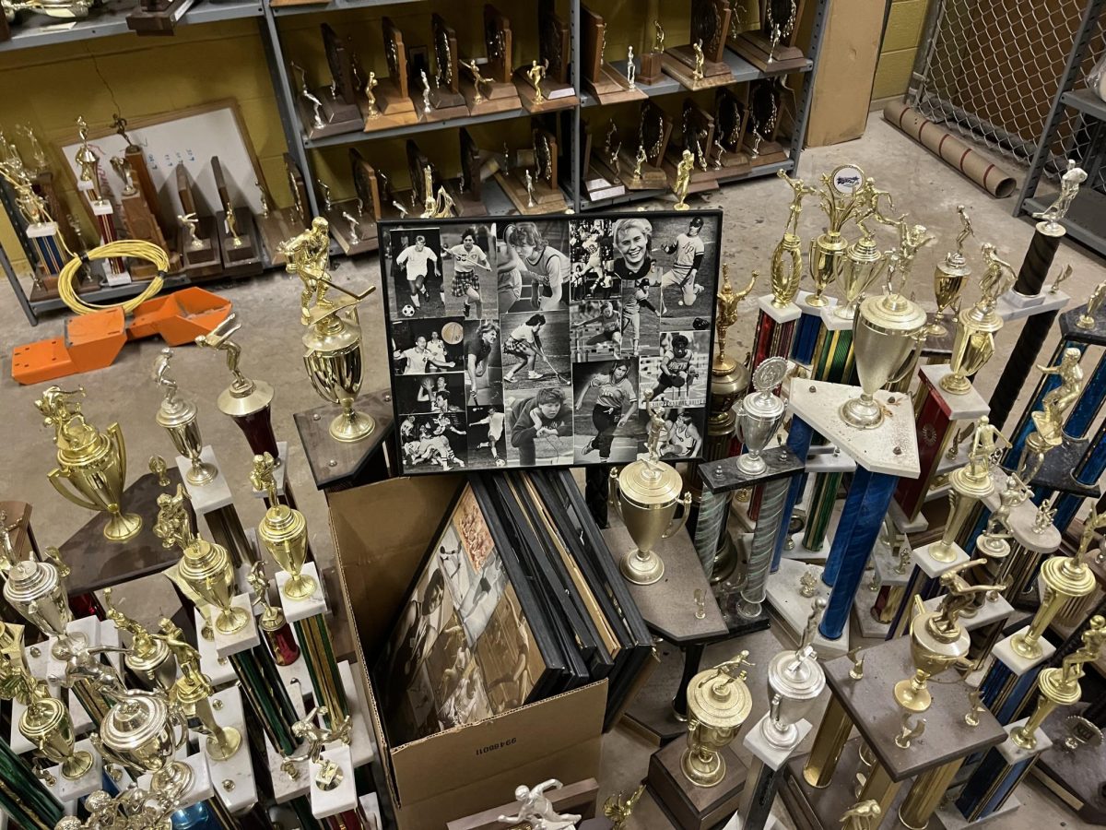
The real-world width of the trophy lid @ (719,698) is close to 0.11 m.
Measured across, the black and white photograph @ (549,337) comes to 0.56 m.
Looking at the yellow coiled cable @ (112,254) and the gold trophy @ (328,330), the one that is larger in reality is the gold trophy.
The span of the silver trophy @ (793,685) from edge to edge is 0.08 m.
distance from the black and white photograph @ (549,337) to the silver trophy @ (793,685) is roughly 0.71 m
